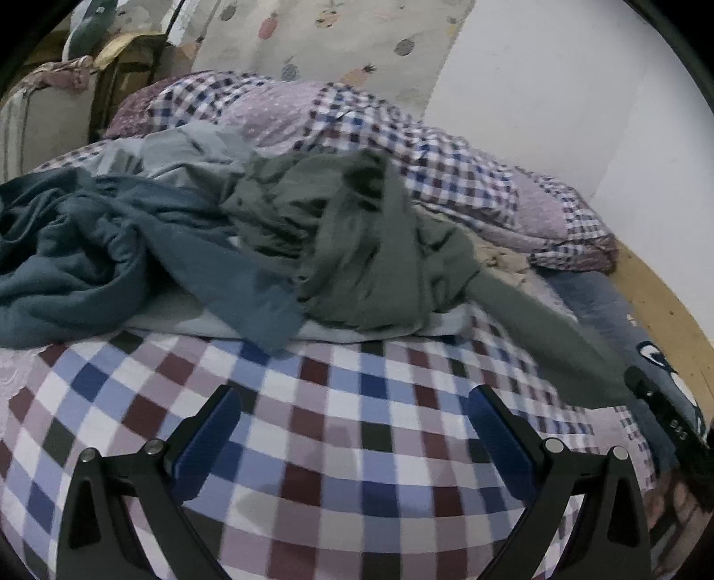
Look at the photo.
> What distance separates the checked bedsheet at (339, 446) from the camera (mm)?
169 mm
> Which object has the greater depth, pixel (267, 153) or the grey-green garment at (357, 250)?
pixel (267, 153)
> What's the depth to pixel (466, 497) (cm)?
15.4 cm
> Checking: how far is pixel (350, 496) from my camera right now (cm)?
13.7 cm
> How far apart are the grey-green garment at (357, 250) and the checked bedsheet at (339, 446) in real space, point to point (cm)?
16.4 cm
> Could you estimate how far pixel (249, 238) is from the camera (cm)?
28.3 cm
